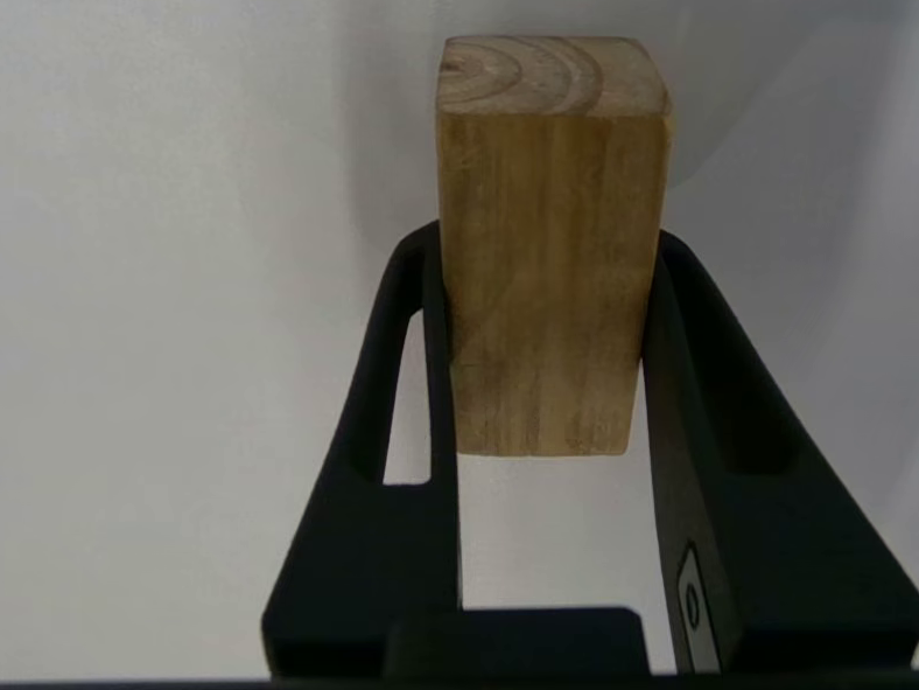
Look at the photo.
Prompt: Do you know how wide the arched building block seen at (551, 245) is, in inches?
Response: 1.1

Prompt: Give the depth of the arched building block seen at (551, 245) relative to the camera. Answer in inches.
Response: 4.0

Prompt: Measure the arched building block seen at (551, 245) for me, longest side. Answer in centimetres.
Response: 6.6

